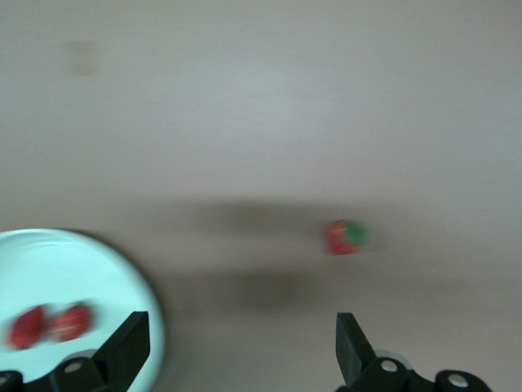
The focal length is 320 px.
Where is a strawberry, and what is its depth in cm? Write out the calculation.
Pixel: (28, 328)
Opposite edges: (18, 317), (39, 338)
Size in pixels = √((39 - 18)² + (338 - 317)²) = 30 px
Physical size ≈ 2.7 cm
Distance from the camera = focal length × physical size / size in pixels = 320 × 2.7 / 30 = 28.8 cm
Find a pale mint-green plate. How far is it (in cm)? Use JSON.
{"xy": [55, 269], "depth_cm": 29.5}
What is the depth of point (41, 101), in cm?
27.8
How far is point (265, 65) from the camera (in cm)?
27.7
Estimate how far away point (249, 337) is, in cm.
31.4
